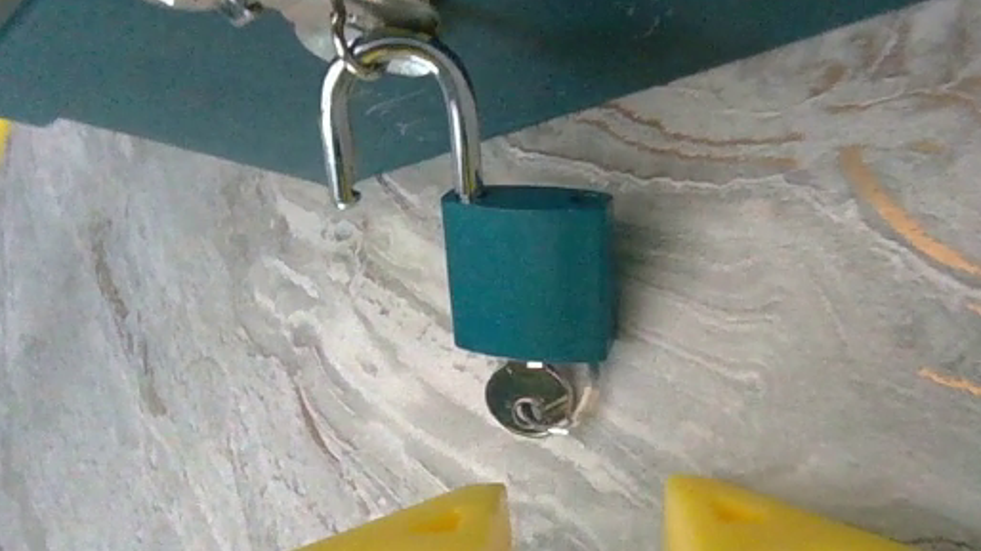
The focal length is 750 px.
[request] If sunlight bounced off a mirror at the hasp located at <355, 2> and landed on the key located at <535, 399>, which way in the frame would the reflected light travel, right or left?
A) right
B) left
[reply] A) right
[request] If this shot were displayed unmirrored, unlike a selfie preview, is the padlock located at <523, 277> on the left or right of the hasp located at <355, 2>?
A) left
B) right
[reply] B) right
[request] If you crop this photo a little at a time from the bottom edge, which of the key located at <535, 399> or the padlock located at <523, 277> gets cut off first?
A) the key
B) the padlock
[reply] A) the key
